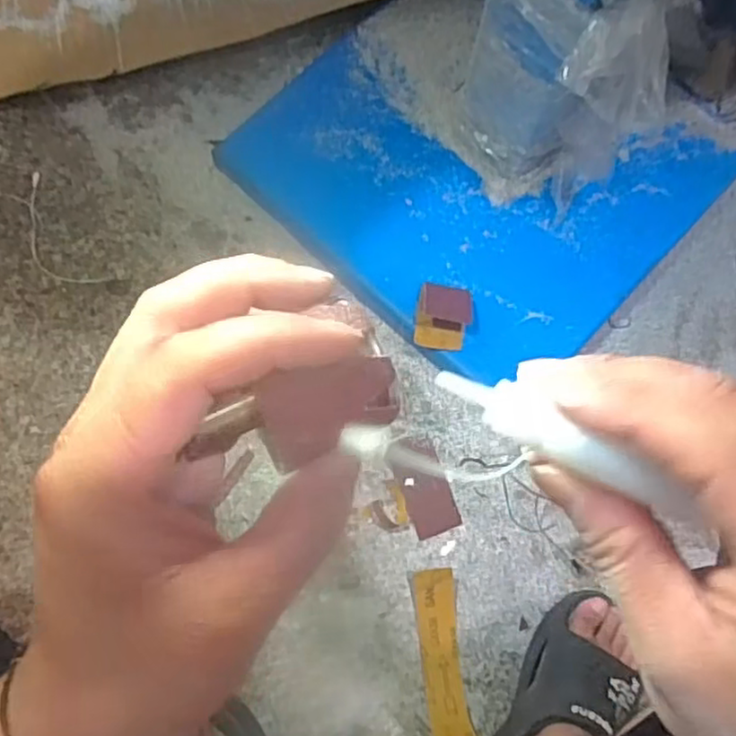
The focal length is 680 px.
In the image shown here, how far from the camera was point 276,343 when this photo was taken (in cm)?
17.0

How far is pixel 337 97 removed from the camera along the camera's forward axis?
890 millimetres

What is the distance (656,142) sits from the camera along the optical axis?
896 millimetres

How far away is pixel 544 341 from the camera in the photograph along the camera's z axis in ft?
2.686

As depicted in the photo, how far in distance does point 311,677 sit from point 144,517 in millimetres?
654

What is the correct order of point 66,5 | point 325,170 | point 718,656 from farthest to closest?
point 66,5, point 325,170, point 718,656

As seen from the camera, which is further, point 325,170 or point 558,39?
point 325,170

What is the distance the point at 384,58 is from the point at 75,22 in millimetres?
414

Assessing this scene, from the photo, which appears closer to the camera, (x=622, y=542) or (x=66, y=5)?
(x=622, y=542)

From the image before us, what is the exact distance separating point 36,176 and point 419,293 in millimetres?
521

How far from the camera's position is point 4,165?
2.960ft

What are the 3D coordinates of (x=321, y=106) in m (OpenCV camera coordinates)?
(-0.058, -0.326, 0.887)

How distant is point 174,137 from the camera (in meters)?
0.920

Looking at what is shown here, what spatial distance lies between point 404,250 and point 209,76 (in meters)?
0.371

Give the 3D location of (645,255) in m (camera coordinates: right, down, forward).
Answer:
(0.352, -0.139, 0.872)

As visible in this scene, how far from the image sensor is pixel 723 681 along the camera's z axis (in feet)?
0.510

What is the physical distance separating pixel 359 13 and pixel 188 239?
0.387m

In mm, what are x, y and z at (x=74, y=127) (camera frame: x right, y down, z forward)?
(-383, -311, 917)

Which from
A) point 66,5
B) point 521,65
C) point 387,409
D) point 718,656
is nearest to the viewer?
point 718,656

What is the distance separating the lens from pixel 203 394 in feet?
0.545

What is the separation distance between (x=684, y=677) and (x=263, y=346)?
13.1cm

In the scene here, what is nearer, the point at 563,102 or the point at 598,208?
the point at 563,102

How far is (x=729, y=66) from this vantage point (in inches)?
37.28
